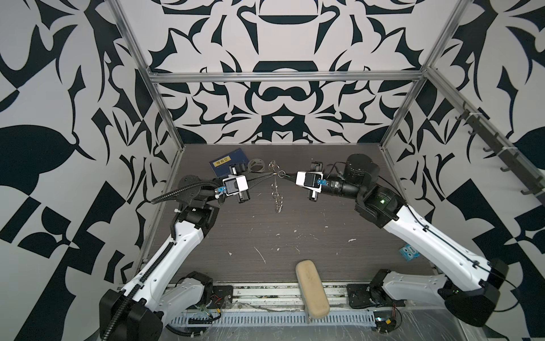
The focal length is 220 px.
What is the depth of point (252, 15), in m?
0.776
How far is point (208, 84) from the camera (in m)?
0.988
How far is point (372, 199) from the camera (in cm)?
49.1
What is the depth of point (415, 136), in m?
1.006
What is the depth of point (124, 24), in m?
0.776
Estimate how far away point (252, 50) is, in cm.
87.1
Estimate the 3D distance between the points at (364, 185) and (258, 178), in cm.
24.9
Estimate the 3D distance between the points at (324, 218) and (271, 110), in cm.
58.7
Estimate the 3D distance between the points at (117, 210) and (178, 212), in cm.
38.4
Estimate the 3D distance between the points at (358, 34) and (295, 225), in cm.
80.6
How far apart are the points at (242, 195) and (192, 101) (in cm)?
72.9
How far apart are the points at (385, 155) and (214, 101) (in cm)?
98.8
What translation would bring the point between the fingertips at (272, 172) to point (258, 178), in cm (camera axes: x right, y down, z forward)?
-3.6, 1.5, -1.7
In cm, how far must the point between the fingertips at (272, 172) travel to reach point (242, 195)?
9.5
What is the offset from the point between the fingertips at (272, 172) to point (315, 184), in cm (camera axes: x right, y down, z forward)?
9.1, 2.3, -10.3
